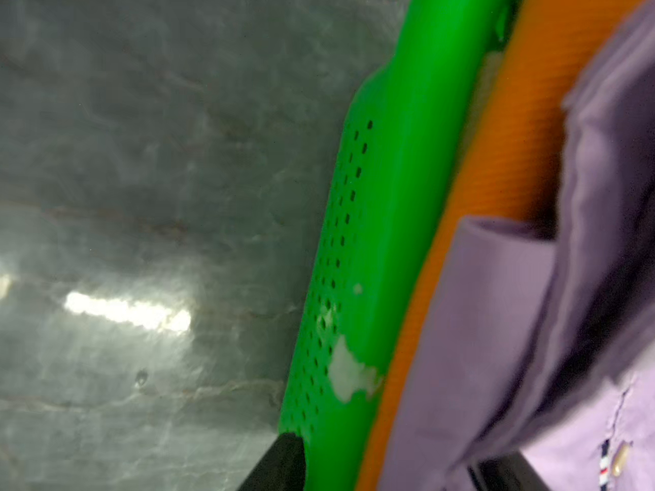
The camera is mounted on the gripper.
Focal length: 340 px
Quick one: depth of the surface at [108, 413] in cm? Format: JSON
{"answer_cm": 14.9}
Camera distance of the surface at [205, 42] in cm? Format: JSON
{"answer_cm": 12.6}
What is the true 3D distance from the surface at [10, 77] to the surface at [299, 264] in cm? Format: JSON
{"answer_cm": 10.4}
